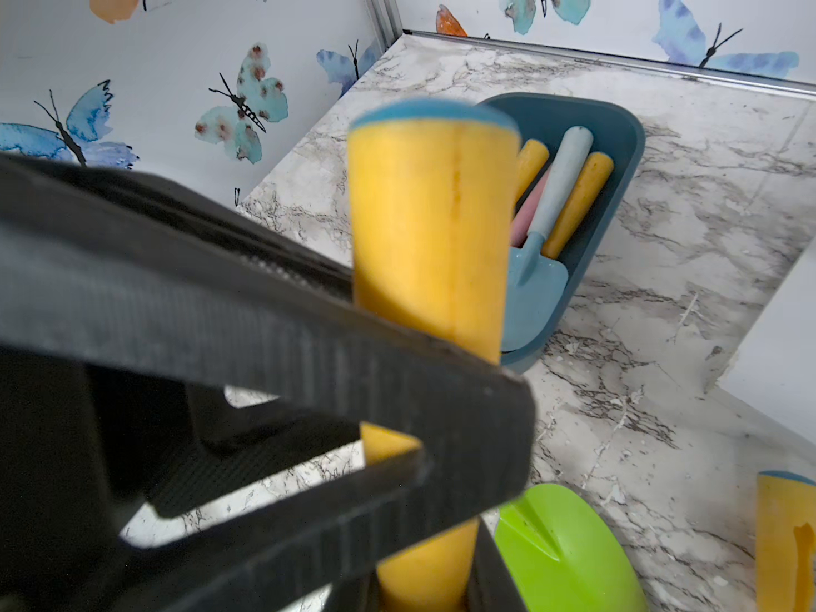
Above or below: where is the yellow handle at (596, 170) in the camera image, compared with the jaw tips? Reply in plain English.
In the camera image, the yellow handle at (596, 170) is above the jaw tips.
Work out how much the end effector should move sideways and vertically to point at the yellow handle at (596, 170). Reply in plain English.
Jog 15.5 cm to the right and 6.0 cm up.
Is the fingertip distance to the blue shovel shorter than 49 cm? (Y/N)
Y
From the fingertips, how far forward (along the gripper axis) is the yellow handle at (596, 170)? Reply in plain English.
Estimated 28.3 cm.
